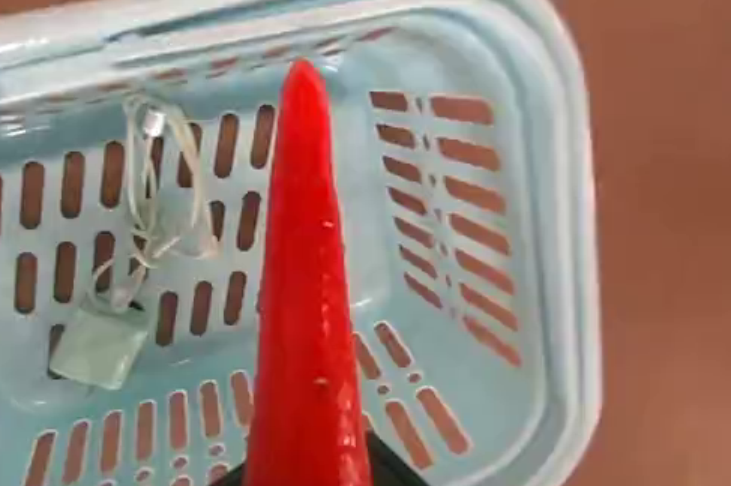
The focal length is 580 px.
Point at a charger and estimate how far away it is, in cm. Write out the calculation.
Position in the image: (101, 348)
Edge pixels: (109, 389), (186, 119)
Span in pixels = √((186 - 109)² + (389 - 119)²) = 281 px
Real span ≈ 16.2 cm
Depth = focal length · real span / span in pixels = 580 · 16.2 / 281 = 33.4 cm
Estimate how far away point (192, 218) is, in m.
0.345
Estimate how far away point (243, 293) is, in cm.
37.1
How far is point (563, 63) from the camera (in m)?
0.189
